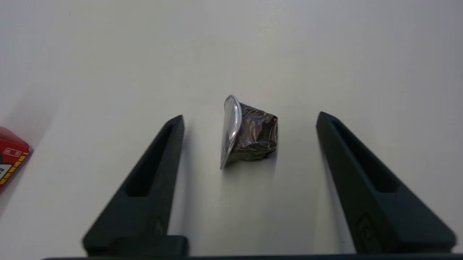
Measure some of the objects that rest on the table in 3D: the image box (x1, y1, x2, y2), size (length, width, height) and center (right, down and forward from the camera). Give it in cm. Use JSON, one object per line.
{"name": "brown coffee capsule", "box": [221, 95, 278, 169], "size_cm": [3.3, 2.5, 2.6], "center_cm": [0.9, 0.3, 11.6]}

